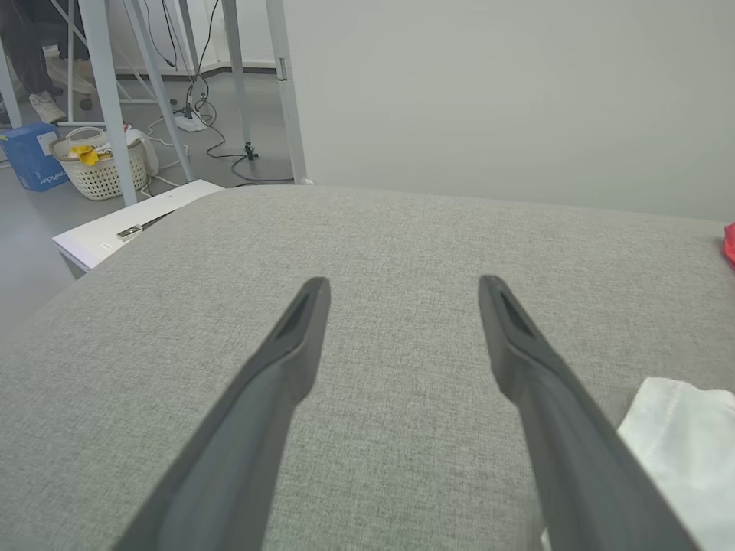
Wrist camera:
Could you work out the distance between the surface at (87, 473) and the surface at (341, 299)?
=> Roughly 15.2 centimeters in a straight line.
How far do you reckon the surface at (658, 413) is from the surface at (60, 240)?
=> It comes to 85.5 centimeters.
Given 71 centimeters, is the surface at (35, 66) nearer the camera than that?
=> no
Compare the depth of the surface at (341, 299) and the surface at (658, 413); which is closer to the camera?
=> That's the surface at (658, 413).
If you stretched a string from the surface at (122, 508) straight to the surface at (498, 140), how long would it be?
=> I'd say 56.0 centimeters.
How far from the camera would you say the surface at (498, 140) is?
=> I'd estimate 53.2 centimeters.
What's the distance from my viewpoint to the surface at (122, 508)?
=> Maybe 16.0 centimeters.
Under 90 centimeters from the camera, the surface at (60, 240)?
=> yes
